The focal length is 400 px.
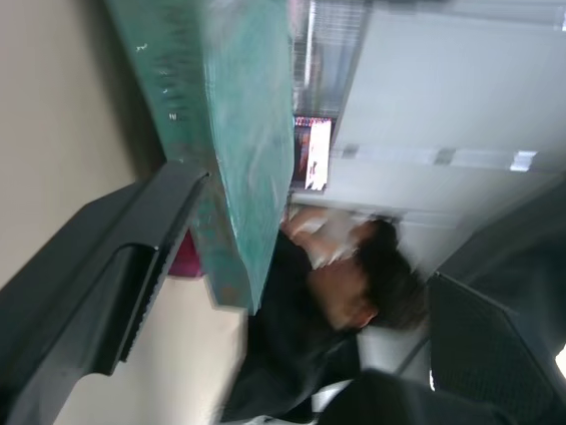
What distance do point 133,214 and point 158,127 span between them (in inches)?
3.72

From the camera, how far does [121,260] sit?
0.064m

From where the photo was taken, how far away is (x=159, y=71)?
14.6cm

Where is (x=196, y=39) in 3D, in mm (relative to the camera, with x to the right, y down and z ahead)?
(-31, -62, 143)

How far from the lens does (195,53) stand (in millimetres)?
145

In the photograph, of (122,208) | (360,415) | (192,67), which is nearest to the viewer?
(360,415)

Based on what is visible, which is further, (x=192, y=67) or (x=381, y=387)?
(x=192, y=67)

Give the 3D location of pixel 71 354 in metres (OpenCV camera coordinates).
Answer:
(-0.030, 0.021, 0.057)

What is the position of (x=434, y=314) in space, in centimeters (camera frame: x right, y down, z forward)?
(4.3, 2.9, 10.9)

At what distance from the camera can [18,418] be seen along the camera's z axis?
1.83 inches

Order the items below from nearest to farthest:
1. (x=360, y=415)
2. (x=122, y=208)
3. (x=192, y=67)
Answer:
1. (x=360, y=415)
2. (x=122, y=208)
3. (x=192, y=67)

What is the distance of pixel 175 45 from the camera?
0.143 meters

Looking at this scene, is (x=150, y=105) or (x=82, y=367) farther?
(x=150, y=105)

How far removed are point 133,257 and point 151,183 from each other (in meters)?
0.019

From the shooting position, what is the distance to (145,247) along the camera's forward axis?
0.065 m

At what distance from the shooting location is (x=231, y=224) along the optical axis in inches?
7.94

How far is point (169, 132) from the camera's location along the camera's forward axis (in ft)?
0.520

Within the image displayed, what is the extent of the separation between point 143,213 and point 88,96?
12.4 cm

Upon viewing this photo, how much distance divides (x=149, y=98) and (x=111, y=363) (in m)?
0.108

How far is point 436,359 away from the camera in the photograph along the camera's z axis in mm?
104

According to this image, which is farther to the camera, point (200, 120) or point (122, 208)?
point (200, 120)

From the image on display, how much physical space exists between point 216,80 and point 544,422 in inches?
5.88
